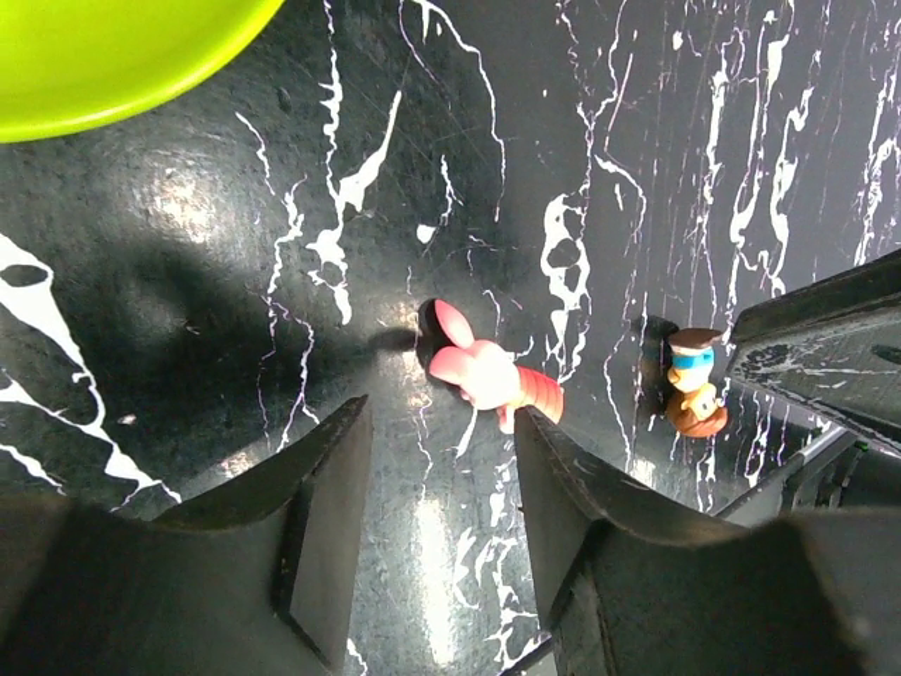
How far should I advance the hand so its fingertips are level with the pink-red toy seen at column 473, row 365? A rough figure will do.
~2 cm
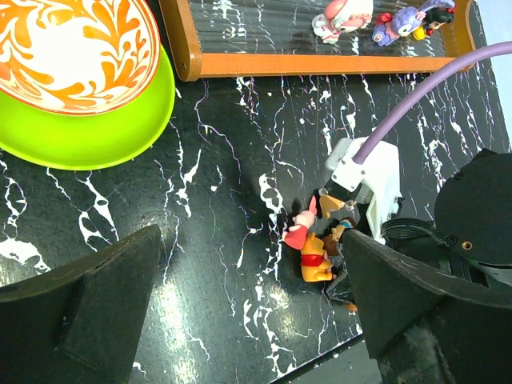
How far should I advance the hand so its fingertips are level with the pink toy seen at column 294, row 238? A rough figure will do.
~9 cm
